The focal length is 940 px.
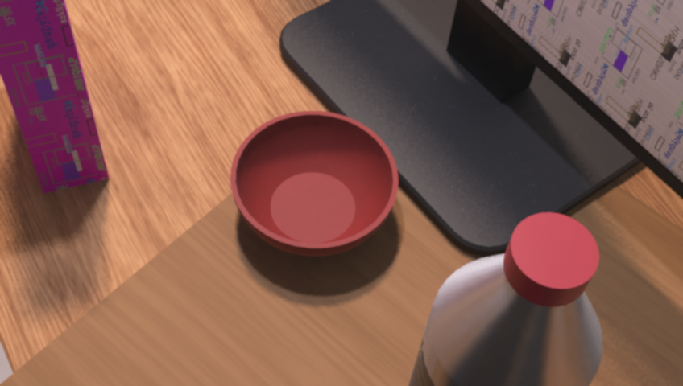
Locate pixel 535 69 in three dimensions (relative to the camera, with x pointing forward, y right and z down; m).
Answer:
(0.601, 0.124, -0.079)

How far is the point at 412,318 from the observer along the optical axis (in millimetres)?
527

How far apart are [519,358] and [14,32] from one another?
11.17 inches

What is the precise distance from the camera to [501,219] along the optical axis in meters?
0.555

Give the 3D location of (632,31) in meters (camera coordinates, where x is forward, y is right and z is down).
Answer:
(0.464, 0.144, -0.080)

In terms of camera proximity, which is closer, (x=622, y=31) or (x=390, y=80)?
(x=622, y=31)

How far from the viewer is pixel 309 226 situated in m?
0.552

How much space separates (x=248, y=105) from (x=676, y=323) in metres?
0.291

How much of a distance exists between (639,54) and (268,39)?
0.867ft

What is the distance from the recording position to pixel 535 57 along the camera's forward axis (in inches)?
21.19

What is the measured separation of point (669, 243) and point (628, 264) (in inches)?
1.26

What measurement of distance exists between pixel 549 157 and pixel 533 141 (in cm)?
1.5

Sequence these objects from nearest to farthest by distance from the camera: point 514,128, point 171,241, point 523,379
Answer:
point 523,379 < point 171,241 < point 514,128

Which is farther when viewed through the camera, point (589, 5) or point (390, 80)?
point (390, 80)

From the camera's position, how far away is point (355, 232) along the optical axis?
0.545m

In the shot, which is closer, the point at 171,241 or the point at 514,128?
the point at 171,241

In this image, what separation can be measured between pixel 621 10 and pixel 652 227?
0.533 feet

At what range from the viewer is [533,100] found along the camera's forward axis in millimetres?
609

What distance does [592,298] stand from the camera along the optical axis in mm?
540

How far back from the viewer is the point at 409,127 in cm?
59.0

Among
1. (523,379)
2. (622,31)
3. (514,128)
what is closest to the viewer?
(523,379)

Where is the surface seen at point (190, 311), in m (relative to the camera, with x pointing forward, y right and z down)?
(0.521, -0.084, 0.066)

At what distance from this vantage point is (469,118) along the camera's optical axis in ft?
1.959
